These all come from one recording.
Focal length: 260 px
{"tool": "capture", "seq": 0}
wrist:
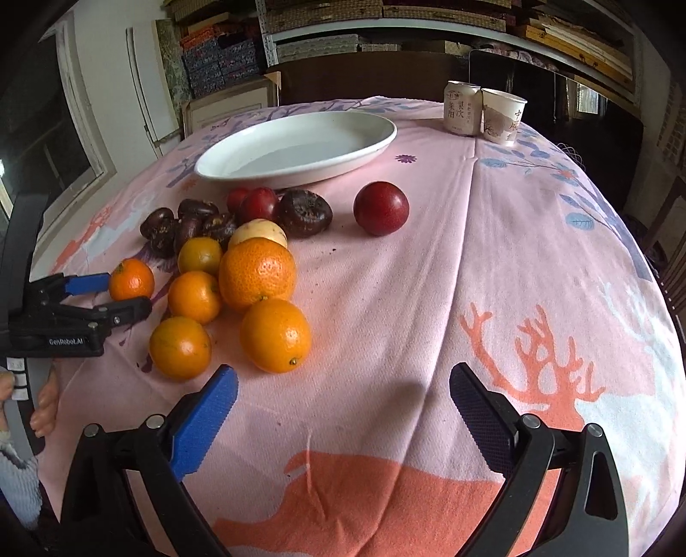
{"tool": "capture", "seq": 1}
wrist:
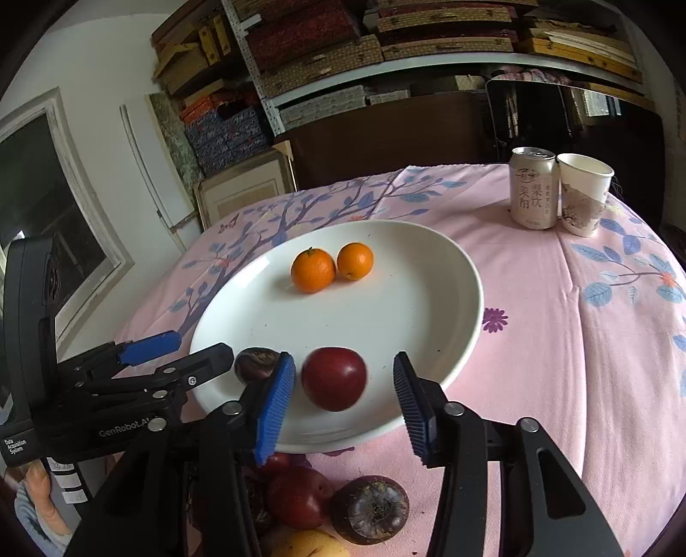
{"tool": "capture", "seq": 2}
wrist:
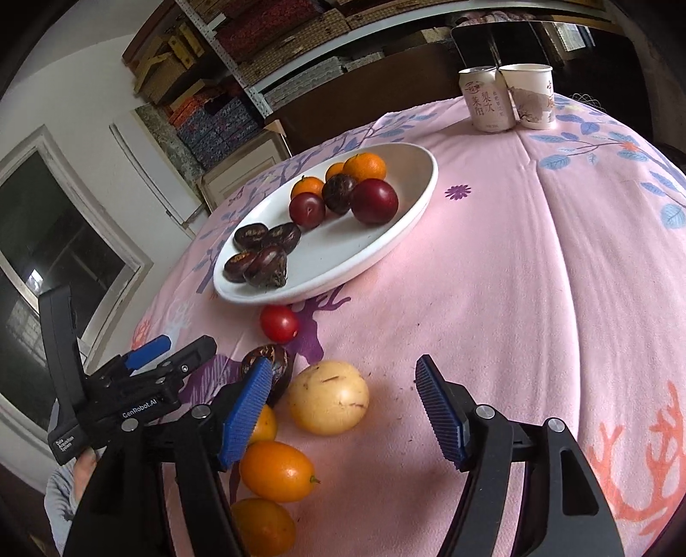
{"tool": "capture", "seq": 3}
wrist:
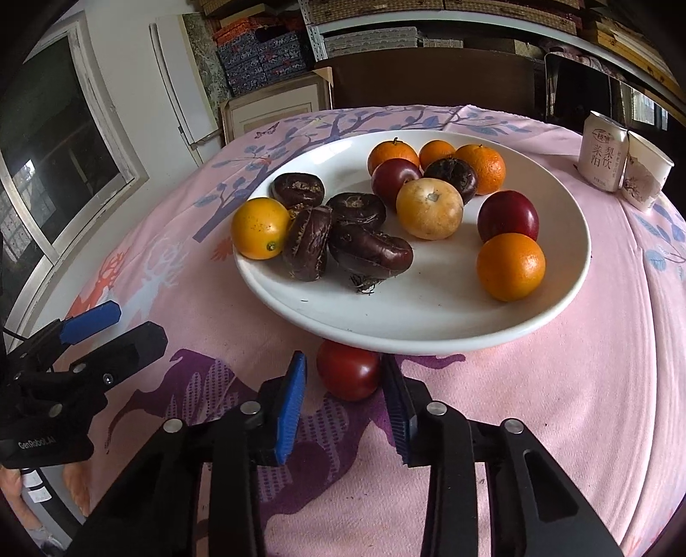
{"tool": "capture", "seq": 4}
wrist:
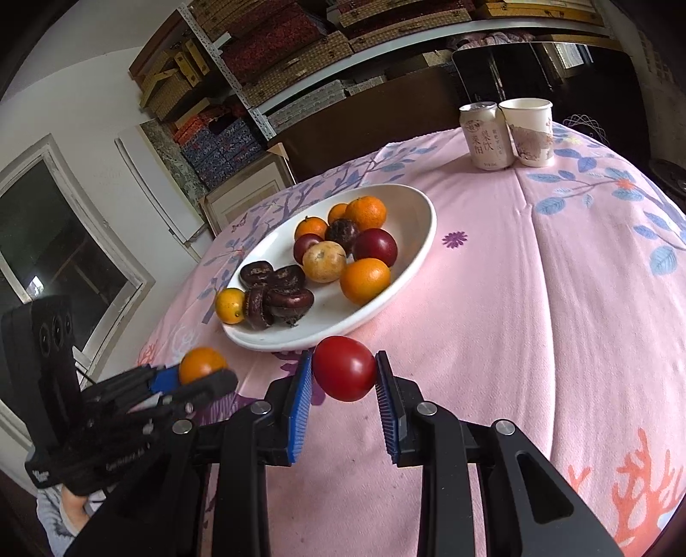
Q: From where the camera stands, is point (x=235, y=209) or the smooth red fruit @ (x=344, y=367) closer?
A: The smooth red fruit @ (x=344, y=367).
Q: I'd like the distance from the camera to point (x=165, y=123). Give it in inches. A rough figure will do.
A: Approximately 45 inches.
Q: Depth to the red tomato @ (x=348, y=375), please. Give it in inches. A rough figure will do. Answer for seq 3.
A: Approximately 4 inches.
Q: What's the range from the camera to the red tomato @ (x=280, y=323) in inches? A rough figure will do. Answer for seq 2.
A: Approximately 7 inches.
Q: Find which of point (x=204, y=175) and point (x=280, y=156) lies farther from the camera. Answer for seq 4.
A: Point (x=204, y=175).
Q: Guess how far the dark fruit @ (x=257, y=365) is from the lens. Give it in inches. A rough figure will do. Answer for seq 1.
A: Approximately 7 inches.
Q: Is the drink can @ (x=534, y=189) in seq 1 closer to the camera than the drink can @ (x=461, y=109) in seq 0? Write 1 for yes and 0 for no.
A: 1
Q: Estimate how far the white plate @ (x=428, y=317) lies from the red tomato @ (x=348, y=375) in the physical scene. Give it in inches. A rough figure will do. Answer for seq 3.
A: Approximately 2 inches.
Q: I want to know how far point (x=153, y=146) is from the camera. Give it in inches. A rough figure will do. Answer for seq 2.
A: Approximately 41 inches.
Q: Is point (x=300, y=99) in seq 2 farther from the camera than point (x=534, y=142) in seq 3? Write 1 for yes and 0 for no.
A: 1
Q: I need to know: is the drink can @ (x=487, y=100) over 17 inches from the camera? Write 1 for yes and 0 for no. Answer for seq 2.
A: 0
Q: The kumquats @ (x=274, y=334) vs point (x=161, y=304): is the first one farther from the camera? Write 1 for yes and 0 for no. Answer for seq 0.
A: 0
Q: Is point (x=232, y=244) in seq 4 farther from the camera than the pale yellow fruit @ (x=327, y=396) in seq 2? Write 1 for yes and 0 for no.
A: 1
